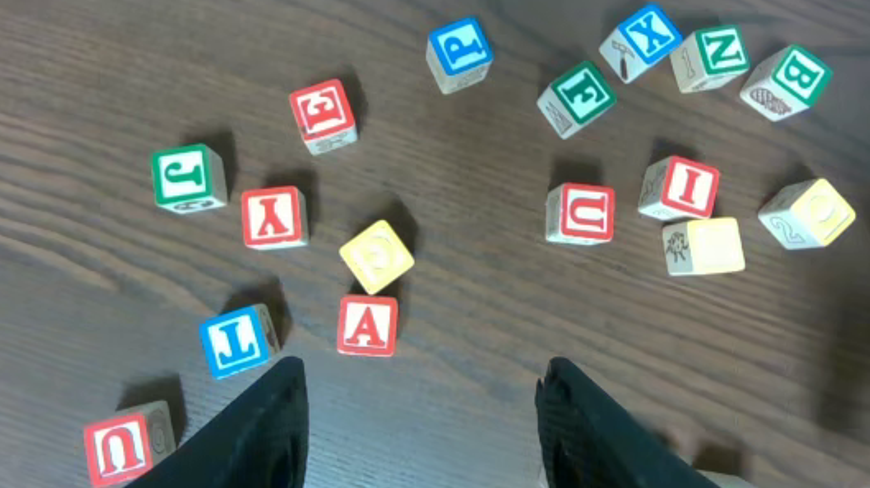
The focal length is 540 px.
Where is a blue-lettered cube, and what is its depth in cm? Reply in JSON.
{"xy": [643, 40], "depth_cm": 31.4}
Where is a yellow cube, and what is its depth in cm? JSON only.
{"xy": [377, 257], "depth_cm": 28.5}
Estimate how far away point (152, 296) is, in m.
0.305
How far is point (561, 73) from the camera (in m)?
0.341
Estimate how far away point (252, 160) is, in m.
0.321
